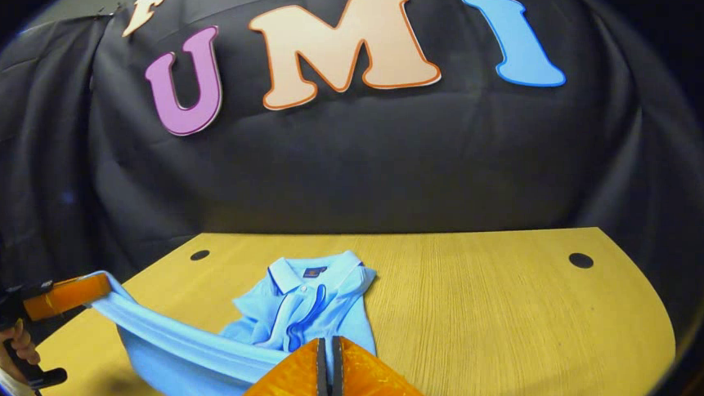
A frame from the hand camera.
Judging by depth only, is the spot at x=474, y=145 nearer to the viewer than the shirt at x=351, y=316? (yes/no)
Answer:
No
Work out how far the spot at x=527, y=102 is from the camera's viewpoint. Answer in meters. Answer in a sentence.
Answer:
From the lens, the spot at x=527, y=102 is about 0.408 meters away.
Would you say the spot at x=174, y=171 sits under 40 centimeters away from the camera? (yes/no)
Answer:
No
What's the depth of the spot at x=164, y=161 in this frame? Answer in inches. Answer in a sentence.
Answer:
The camera is separated from the spot at x=164, y=161 by 22.8 inches.
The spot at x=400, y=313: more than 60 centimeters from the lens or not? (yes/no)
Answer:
No
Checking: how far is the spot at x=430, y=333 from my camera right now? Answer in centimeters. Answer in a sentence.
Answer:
The camera sees the spot at x=430, y=333 at a depth of 27.2 centimeters.
